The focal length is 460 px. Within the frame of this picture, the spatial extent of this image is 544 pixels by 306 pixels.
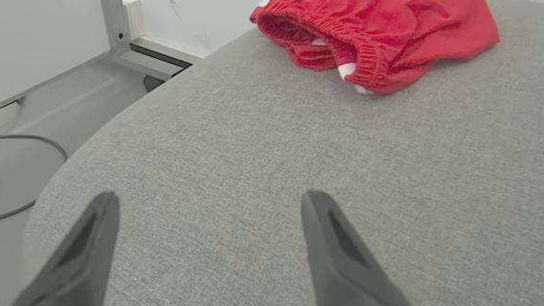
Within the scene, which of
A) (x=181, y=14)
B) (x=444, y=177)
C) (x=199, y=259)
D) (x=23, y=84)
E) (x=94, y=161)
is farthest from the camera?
(x=181, y=14)

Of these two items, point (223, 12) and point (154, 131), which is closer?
point (154, 131)

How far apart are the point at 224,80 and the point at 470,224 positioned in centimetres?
19.4

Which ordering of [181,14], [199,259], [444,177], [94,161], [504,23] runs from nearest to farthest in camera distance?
1. [199,259]
2. [444,177]
3. [94,161]
4. [504,23]
5. [181,14]

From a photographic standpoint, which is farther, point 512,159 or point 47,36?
point 47,36

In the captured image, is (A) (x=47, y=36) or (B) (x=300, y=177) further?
(A) (x=47, y=36)

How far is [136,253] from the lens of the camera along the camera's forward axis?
0.23 metres

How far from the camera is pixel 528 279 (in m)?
0.21

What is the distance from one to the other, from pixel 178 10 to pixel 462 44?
723mm

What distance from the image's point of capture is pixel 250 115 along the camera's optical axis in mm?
302

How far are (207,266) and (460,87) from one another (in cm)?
20.5

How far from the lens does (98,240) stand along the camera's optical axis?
0.278 feet

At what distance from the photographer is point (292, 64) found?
354 millimetres

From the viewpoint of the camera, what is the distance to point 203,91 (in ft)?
1.09

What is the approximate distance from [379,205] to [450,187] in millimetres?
39

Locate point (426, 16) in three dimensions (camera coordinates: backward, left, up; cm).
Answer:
(-34.1, -10.6, 9.4)

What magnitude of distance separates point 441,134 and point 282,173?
0.316 ft

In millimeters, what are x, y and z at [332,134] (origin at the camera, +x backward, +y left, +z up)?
(-283, -35, 11)

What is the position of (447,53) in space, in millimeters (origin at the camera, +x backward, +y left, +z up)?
(-330, -116, 66)

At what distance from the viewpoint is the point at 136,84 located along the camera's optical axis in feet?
3.42

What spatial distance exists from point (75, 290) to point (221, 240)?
0.16 m

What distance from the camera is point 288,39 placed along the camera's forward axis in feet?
1.17

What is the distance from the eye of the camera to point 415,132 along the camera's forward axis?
28.2 centimetres
